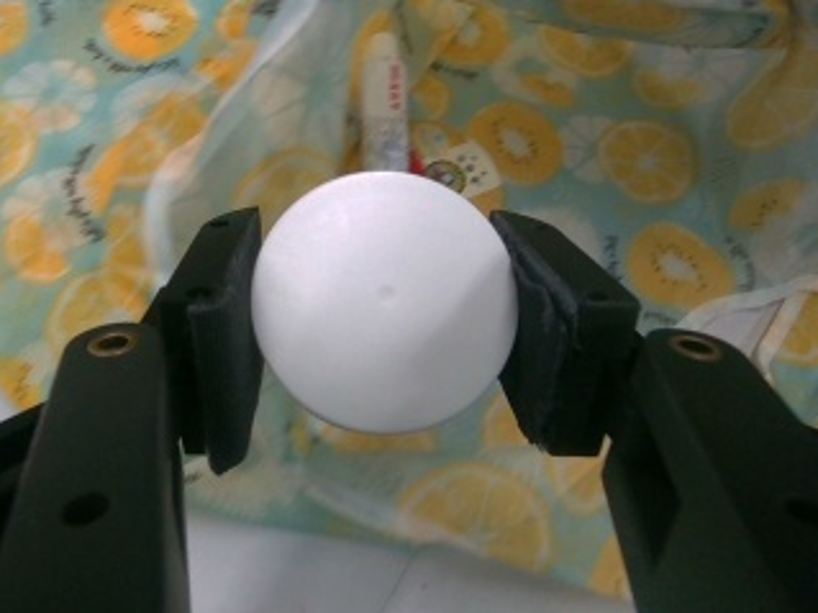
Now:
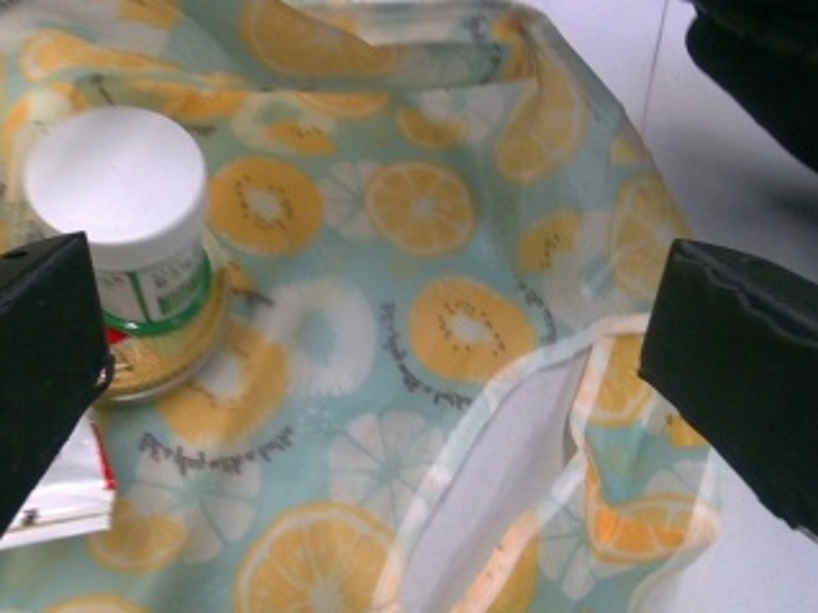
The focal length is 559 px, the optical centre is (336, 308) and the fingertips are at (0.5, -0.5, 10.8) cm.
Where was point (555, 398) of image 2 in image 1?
[745, 334]
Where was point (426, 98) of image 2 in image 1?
[666, 58]
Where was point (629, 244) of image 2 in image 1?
out of view
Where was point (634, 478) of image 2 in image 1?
[810, 408]
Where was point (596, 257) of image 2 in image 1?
[809, 222]
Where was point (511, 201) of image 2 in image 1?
[735, 164]
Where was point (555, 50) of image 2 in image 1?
out of view
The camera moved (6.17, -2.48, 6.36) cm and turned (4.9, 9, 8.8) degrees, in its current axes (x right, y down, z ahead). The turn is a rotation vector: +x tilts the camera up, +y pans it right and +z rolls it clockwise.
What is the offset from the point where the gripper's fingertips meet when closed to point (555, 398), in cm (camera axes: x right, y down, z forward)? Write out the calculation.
In image 1: (745, 334)
Lens distortion: too large to triangulate
Estimated depth ~ 20.6 cm
Right of the camera = (x - centre x) * depth / focal length = (555 - 336) * 20.6 / 559 = 8.1 cm
Down from the camera = (y - centre y) * depth / focal length = (398 - 308) * 20.6 / 559 = 3.3 cm
Offset = (right, down, depth) - fingertips = (8.1, 3.3, 20.6) - (0.5, -0.5, 10.8) = (7.6, 3.8, 9.8) cm
Would the fingertips close on that exact spot? no
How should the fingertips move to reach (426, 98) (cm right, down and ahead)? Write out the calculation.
In image 1: (666, 58)
Lens distortion: small
Corrected for the turn = (666, 58) rotated by (-4.9, -9, -8.8) degrees = (515, 92)
Parallax in x = 515 - 426 = 89 px
Pixels from centre = 515 - 336 = 179 px
Depth = (focal length * move right - pixels from centre * move ahead) / parallax = (559 * 6.17 - 179 * 6.36) / 89 = (3449.03 - 1138.44) / 89 = 2310.59 / 89 = 26.0 cm
Right of the camera = (x - centre x) * depth / focal length = (426 - 336) * 26.0 / 559 = 4.2 cm
Down from the camera = (y - centre y) * depth / focal length = (98 - 308) * 26.0 / 559 = -9.8 cm
Offset = (right, down, depth) - fingertips = (4.2, -9.8, 26.0) - (0.5, -0.5, 10.8) = (3.7, -9.3, 15.2) cm
Would the fingertips close on that exact spot? no
